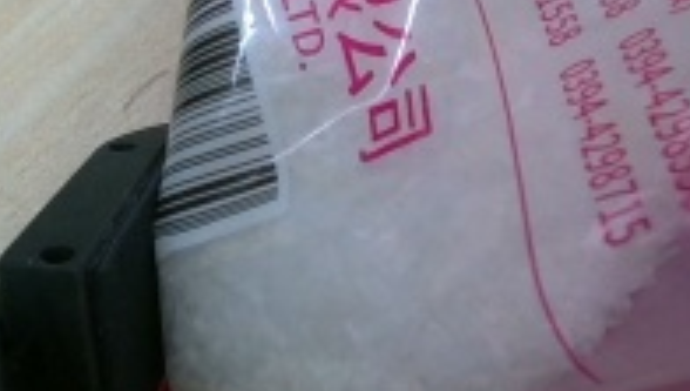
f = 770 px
Input: Depth of the bulging bag at [536, 114] from the viewer?
Output: Roughly 7.2 centimeters.
Input: Estimate depth: pixel [100, 103].
Output: 12.0 centimeters.
Input: Less than 7 centimeters between the lens and pixel [33, 184]? Return a boolean.
Output: False
